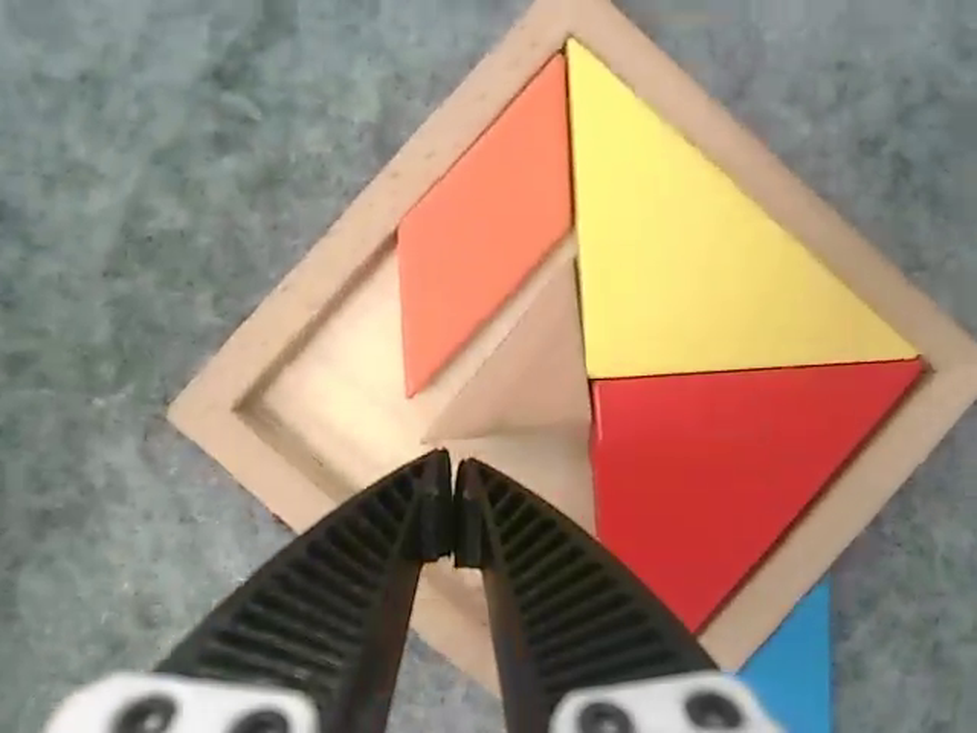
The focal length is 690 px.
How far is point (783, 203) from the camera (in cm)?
14.5
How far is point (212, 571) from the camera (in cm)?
15.0
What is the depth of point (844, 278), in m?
0.145
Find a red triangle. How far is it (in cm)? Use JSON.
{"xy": [710, 461], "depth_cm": 14.3}
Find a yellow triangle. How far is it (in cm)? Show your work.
Location: (696, 283)
Endpoints: (587, 368), (745, 196)
Span in pixels = sqrt((745 - 587)**2 + (368 - 196)**2) = 234 px
Physical span ~ 4.9 cm
Depth = focal length * physical span / span in pixels = 690 * 4.9 / 234 = 14.4 cm
